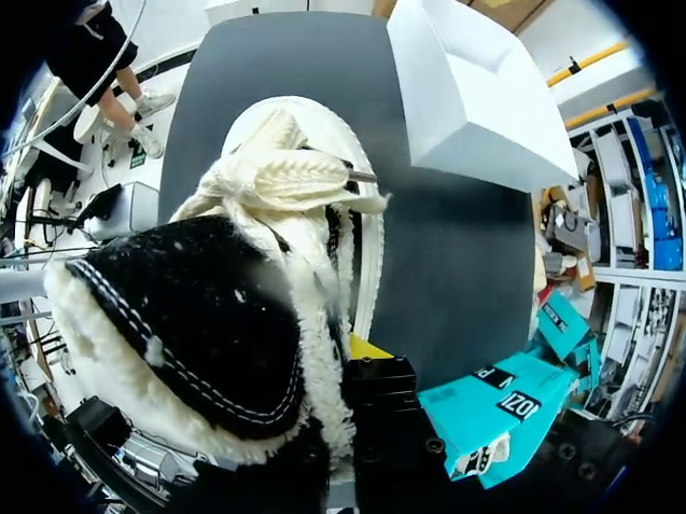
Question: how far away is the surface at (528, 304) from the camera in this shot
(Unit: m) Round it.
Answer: 0.35 m.

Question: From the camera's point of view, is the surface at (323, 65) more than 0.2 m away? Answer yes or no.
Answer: Yes.

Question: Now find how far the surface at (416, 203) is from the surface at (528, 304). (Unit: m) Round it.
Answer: 0.34 m.

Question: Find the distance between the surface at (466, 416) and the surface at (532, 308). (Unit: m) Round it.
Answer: 0.29 m.

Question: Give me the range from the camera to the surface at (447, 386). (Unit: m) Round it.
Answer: 0.31 m.

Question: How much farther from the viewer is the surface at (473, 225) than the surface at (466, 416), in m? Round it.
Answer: 0.10 m.

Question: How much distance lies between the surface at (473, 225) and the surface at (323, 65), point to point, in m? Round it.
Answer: 0.37 m.

